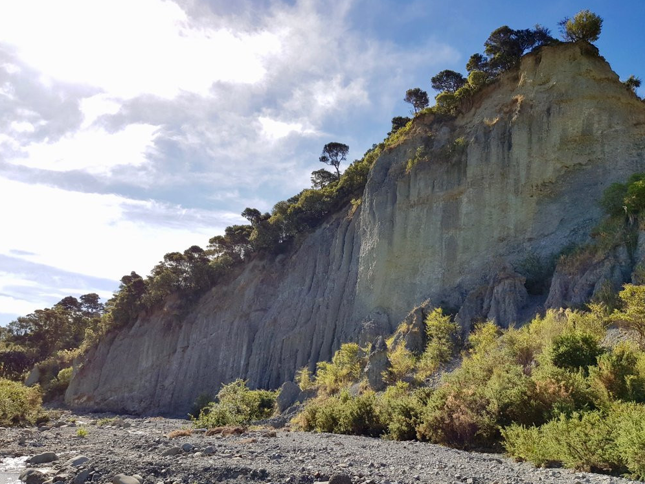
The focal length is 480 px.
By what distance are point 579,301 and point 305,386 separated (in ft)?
52.8

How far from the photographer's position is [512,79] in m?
29.3

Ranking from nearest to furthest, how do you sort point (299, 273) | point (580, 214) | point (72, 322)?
point (580, 214), point (299, 273), point (72, 322)

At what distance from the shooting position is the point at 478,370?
16.8 metres

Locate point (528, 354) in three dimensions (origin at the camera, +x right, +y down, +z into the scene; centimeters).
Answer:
(749, 409, 1747)

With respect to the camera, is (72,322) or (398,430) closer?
(398,430)

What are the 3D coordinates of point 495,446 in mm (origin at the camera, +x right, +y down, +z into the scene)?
(4661, 5526, 13006)

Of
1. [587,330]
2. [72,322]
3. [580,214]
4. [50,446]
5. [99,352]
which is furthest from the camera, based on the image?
[72,322]

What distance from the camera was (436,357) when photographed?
72.2ft

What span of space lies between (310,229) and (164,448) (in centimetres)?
3071

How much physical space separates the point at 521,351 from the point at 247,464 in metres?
10.8

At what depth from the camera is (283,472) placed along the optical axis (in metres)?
10.7

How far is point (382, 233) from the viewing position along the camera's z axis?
32.5 meters

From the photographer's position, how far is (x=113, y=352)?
50427 mm

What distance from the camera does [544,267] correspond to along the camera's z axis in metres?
24.1

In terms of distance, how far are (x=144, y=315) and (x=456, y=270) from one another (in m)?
36.6

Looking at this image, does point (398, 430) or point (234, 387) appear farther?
point (234, 387)

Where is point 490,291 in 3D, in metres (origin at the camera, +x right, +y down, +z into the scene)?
(8.37, 2.45, 23.98)

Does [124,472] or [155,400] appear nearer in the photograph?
[124,472]

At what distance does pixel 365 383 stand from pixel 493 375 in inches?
341

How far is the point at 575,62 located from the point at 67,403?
53239mm

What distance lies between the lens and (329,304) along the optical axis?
36.2 m

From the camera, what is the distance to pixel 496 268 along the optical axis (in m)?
25.4
